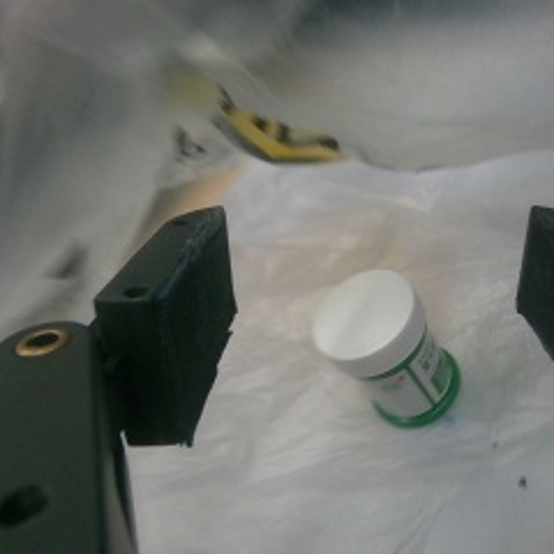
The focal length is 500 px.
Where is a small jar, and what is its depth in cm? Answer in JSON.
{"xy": [372, 338], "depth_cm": 17.0}
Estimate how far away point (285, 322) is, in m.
0.28
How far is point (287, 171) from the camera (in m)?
0.40
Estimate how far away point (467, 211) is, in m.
0.27
